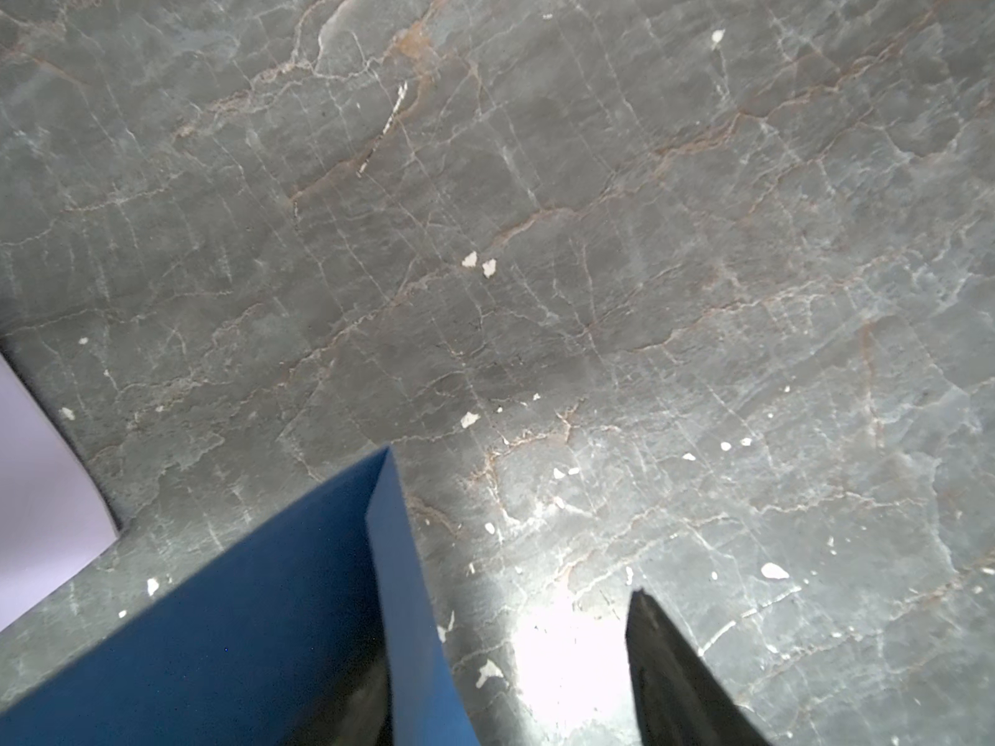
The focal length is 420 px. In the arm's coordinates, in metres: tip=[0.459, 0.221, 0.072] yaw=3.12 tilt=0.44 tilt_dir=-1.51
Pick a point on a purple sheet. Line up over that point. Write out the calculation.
Purple sheet: pixel (56, 501)
Where the gripper would land: (539, 519)
Error right in the image ≈ -0.180 m
Error up in the image ≈ 0.004 m
Image right, in the arm's axes = (cos(yaw), sin(yaw)) = (cos(3.12), sin(3.12)) = (-1.000, 0.022)
Image up, in the arm's axes = (-sin(yaw), cos(yaw)) = (-0.022, -1.000)
Move = error right × image right + error up × image up = -0.180 × (-1.000, 0.022) + 0.004 × (-0.022, -1.000) = (0.180, -0.008) m
New position = tip + move = (0.459, 0.221) + (0.180, -0.008) = (0.639, 0.213) m
Length of the move = √(0.180² + (-0.008)²) = 0.180 m
Lined up to begin with (within 0.02 m)? 0.180 ≥ 0.02, so no
